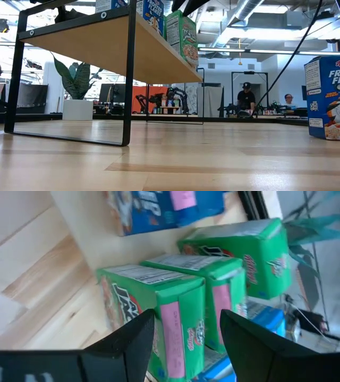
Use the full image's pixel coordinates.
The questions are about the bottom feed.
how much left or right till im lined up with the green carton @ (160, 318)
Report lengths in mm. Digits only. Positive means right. -17
